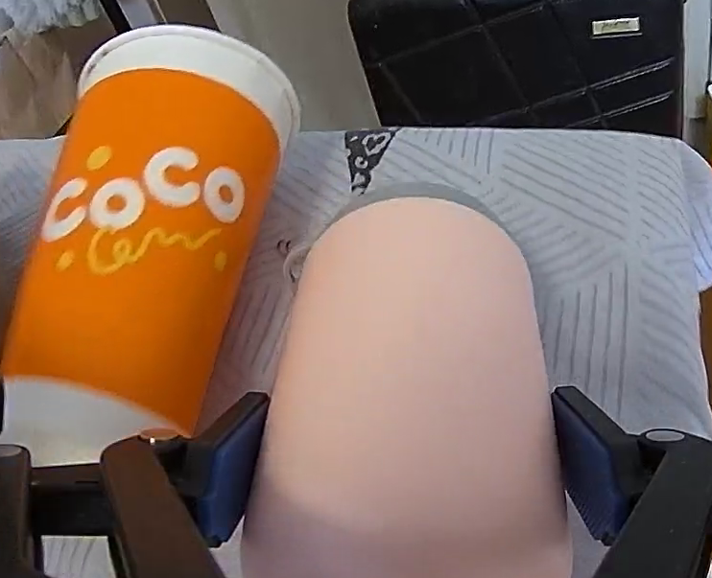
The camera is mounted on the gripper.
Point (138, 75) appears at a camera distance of 21.7 cm.
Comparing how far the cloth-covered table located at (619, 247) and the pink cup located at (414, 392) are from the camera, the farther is the cloth-covered table.
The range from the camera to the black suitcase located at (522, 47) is 67.7 cm.
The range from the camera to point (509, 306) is 13.7 cm.
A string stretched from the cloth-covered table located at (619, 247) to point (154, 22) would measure 109.6 cm.
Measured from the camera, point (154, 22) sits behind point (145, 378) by 94.7 cm.
